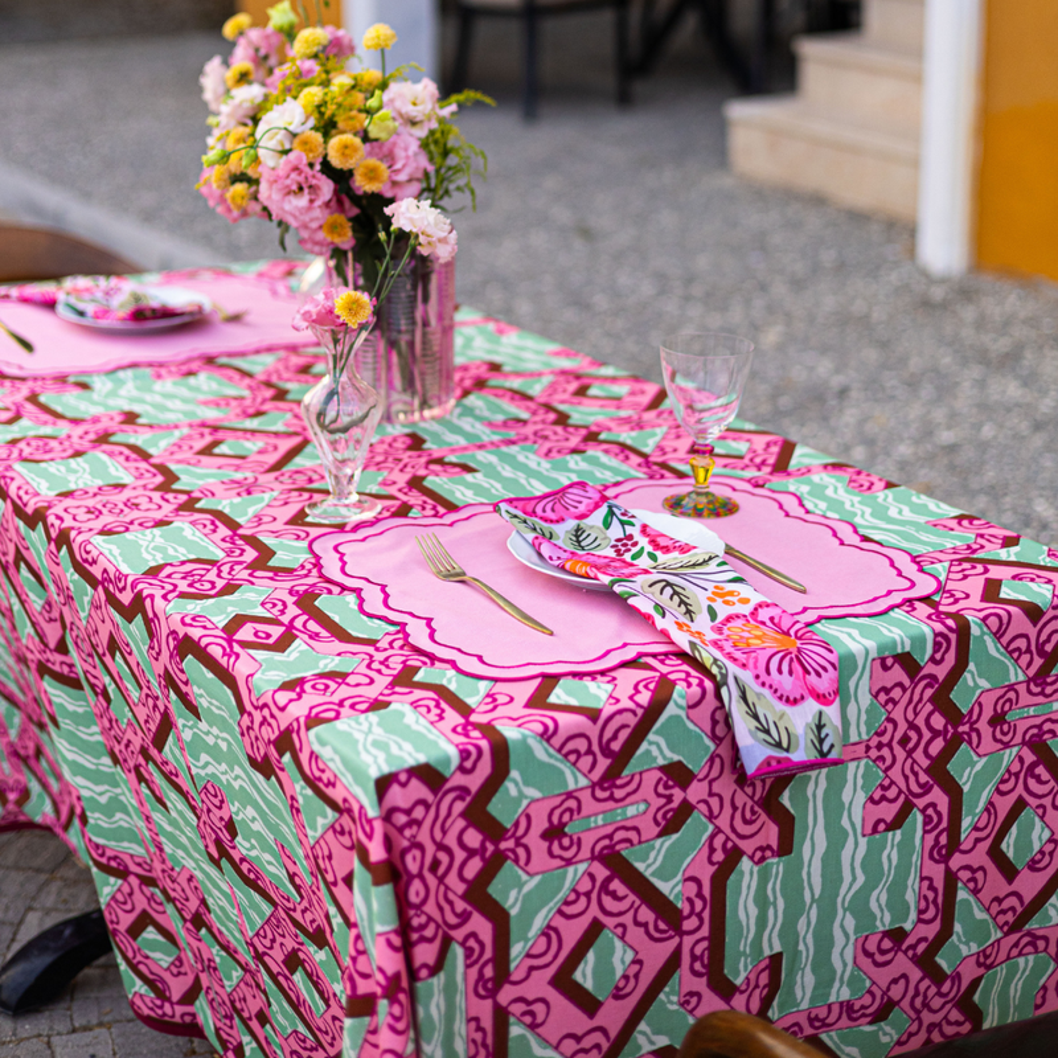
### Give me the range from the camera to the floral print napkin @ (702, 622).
1.53 m

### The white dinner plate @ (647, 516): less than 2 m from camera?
Yes

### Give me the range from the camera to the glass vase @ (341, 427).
1.73 m

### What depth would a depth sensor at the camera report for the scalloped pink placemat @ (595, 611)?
1.58 m

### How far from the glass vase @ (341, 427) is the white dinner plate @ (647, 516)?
0.26 m

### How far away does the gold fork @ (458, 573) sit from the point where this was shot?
1.62 m

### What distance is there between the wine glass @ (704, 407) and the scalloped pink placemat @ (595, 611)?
0.25 m

